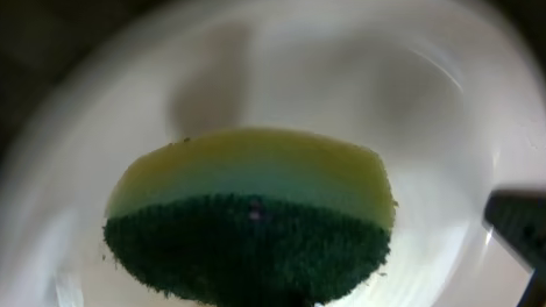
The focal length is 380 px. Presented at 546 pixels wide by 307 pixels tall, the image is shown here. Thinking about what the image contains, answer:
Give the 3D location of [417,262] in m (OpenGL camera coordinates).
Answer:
(0.062, -0.047, -0.158)

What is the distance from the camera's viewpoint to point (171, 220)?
79 millimetres

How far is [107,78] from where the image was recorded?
0.096 m

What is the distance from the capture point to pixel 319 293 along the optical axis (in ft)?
0.284

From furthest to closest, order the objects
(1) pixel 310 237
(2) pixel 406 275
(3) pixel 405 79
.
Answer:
(2) pixel 406 275, (3) pixel 405 79, (1) pixel 310 237

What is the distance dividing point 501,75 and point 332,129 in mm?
74

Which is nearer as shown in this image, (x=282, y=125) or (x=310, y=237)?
(x=310, y=237)

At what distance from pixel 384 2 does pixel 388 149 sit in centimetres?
4.8

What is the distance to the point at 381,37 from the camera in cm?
12.1

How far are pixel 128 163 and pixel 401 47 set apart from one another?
0.302 feet

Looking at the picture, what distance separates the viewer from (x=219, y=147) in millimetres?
86

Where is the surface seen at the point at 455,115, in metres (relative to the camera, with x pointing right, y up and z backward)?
(0.069, 0.014, -0.142)

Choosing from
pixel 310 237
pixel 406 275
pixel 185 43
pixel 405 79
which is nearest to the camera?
pixel 310 237

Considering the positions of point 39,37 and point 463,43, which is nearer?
point 39,37

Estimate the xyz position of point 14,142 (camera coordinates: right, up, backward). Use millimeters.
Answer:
(-63, 3, -93)

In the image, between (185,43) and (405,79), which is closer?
(185,43)

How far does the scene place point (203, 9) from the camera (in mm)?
100

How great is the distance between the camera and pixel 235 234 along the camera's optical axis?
0.078 meters

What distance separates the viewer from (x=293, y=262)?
0.255 feet

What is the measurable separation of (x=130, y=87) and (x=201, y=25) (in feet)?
0.081

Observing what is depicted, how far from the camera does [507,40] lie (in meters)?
0.140

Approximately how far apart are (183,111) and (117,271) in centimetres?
5.2

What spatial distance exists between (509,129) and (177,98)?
0.439 feet
